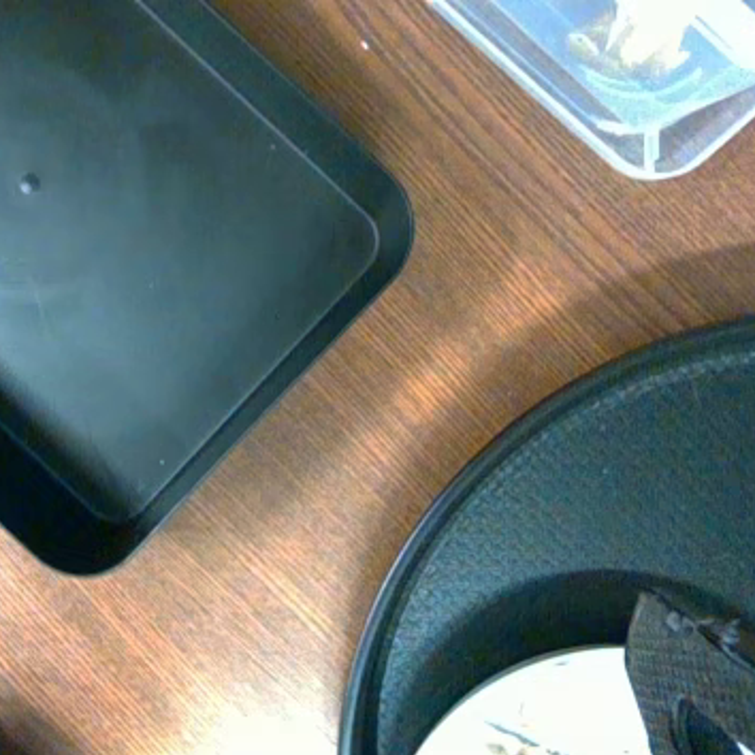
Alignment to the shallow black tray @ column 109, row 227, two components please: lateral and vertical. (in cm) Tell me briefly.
7.6cm left and 0.6cm up in the tool frame.
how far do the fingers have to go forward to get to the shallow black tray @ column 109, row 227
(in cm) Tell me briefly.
20.8cm or so.
